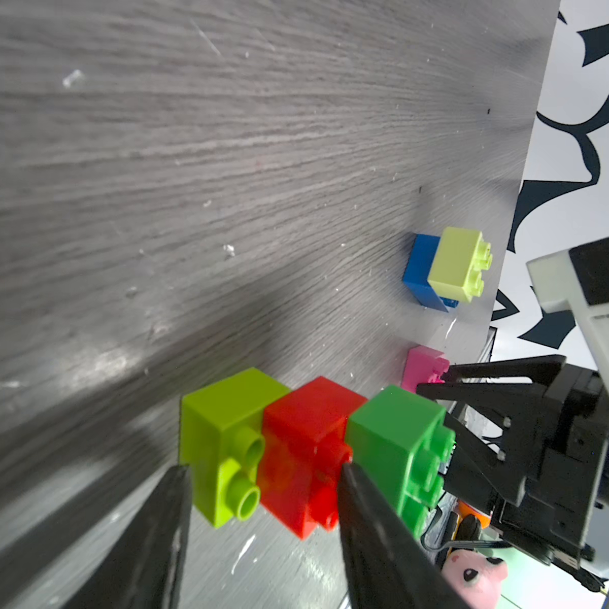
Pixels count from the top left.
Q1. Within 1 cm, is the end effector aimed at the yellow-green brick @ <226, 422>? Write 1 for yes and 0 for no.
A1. 0

